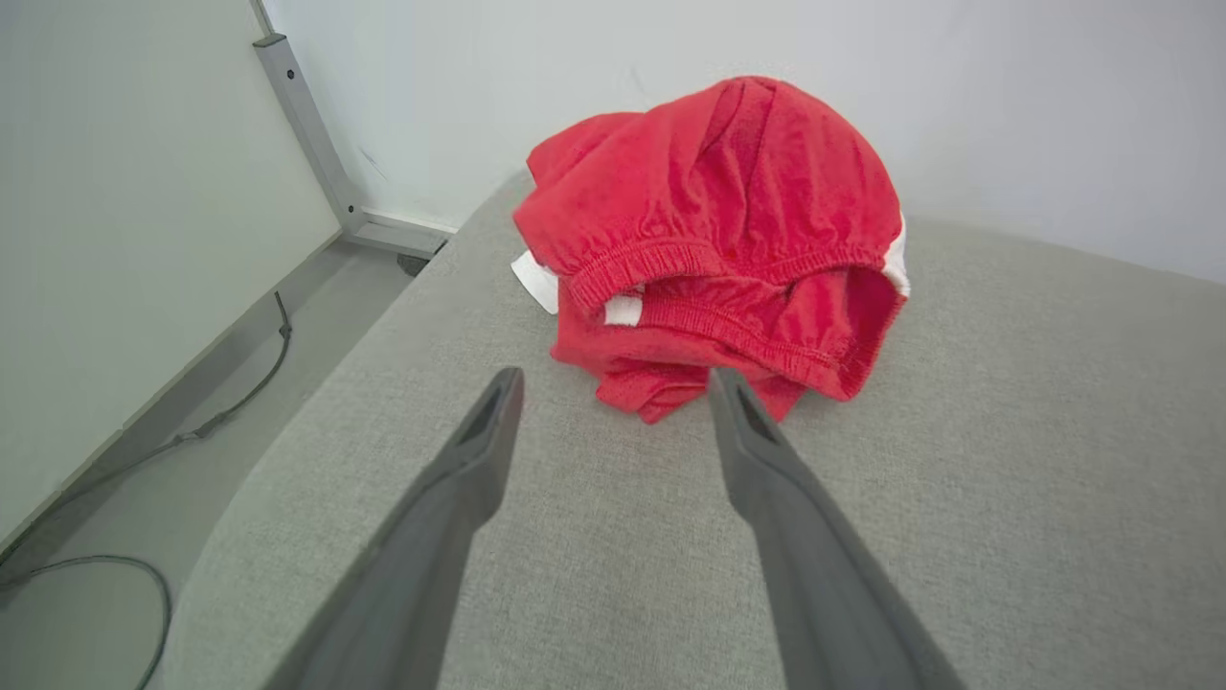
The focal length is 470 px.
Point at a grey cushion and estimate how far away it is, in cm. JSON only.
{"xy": [1007, 461], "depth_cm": 23.0}
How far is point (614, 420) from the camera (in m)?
0.253
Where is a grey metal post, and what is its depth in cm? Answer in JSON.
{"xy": [307, 135], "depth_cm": 69.2}
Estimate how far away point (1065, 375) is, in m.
0.265
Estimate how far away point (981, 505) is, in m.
0.218
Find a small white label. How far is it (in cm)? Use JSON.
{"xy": [624, 310], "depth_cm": 21.1}
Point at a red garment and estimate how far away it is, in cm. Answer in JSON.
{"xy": [729, 212], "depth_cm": 23.4}
